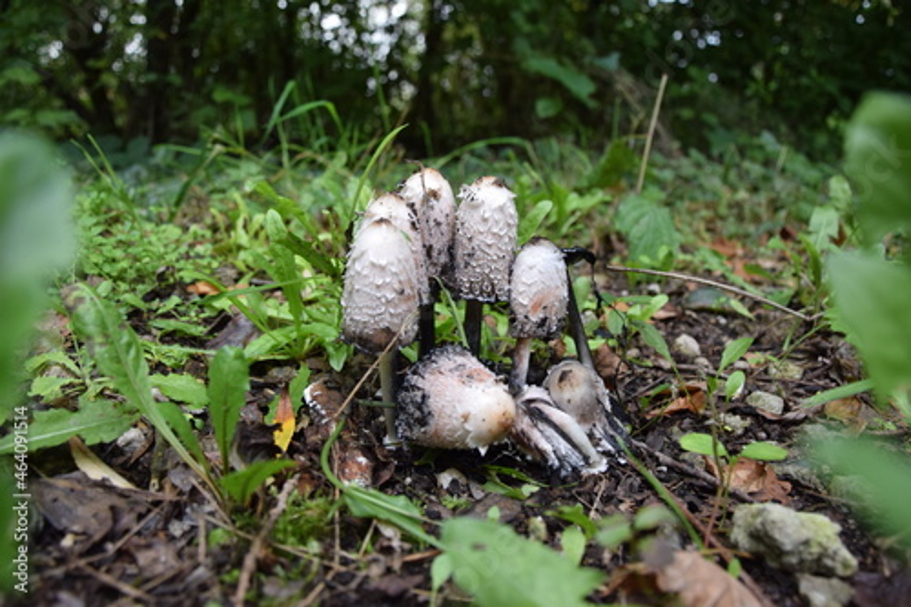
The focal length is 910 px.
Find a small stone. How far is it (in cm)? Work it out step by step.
Position in the image: (791, 540)
Endpoints: (733, 518), (855, 562)
Size in pixels = √((855 − 733)² + (562 − 518)²) = 130 px
Real size ≈ 6.8 cm
Depth = focal length × real size / size in pixels = 910 × 6.8 / 130 = 47.6 cm
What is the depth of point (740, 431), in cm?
63.5
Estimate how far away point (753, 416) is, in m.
0.653
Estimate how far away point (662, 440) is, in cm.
62.0
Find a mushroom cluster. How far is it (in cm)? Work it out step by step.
Position in the image: (450, 372)
Endpoints: (378, 197), (578, 471)
Size in pixels = √((578 − 378)² + (471 − 197)²) = 339 px
Real size ≈ 21.1 cm
Depth = focal length × real size / size in pixels = 910 × 21.1 / 339 = 56.6 cm
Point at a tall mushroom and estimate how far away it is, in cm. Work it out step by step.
Position in the image: (381, 299)
Endpoints: (379, 217), (390, 443)
Size in pixels = √((390 − 379)² + (443 − 217)²) = 226 px
Real size ≈ 13.0 cm
Depth = focal length × real size / size in pixels = 910 × 13.0 / 226 = 52.3 cm
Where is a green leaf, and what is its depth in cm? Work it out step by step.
Position in the image: (128, 369)
Endpoints: (75, 292), (206, 480)
Size in pixels = √((206 − 75)² + (480 − 292)²) = 229 px
Real size ≈ 12.4 cm
Depth = focal length × real size / size in pixels = 910 × 12.4 / 229 = 49.3 cm
